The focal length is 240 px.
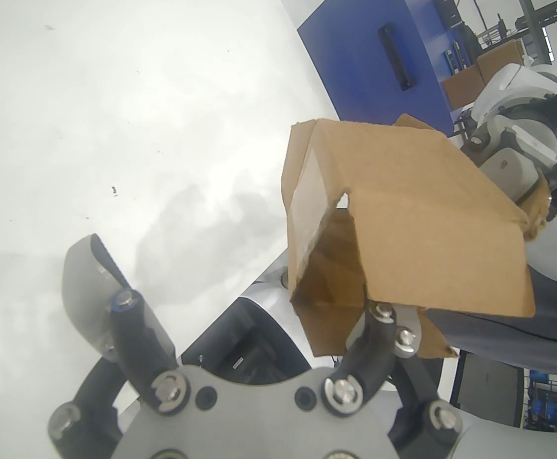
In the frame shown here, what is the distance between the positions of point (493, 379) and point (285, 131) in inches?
75.05

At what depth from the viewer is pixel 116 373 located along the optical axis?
0.071 meters

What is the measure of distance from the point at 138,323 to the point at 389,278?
8.4cm

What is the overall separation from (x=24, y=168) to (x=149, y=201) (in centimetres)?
12.7

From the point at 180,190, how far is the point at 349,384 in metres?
0.309

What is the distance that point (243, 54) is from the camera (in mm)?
422

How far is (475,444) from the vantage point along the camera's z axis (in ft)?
0.880

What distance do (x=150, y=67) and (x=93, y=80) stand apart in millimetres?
80

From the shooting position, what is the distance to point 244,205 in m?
0.377

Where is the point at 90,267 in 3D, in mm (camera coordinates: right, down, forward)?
(-67, 14, 77)

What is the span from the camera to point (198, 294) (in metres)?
0.308

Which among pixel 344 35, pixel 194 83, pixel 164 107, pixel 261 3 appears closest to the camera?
pixel 164 107

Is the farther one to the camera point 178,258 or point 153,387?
point 178,258

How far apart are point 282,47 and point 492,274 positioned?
57.4cm

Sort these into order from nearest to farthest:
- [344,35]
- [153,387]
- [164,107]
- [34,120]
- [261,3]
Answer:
[153,387]
[34,120]
[164,107]
[261,3]
[344,35]

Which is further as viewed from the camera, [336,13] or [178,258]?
[336,13]

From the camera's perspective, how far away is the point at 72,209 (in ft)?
0.760

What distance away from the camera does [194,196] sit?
324mm

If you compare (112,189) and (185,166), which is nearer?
(112,189)

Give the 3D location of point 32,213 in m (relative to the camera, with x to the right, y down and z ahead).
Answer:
(-0.250, -0.017, 0.209)

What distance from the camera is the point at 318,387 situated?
2.41 inches

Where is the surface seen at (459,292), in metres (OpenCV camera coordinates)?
(0.065, 0.023, 0.086)

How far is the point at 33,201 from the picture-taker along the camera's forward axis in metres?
0.211
